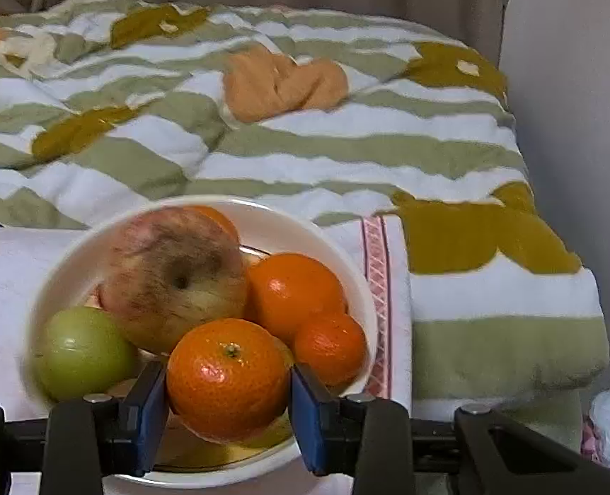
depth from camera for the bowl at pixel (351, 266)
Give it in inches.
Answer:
Looks like 12.3 in.
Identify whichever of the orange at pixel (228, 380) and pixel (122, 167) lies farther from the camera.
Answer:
I'd go with pixel (122, 167).
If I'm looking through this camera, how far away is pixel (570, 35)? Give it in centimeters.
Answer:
Pixel (570, 35) sits about 84.2 cm away.
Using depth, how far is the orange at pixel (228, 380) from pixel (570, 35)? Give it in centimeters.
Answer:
I'd say 98.5 cm.
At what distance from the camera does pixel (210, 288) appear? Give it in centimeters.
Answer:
It's about 23.9 cm away.
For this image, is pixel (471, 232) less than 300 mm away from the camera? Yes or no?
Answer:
No
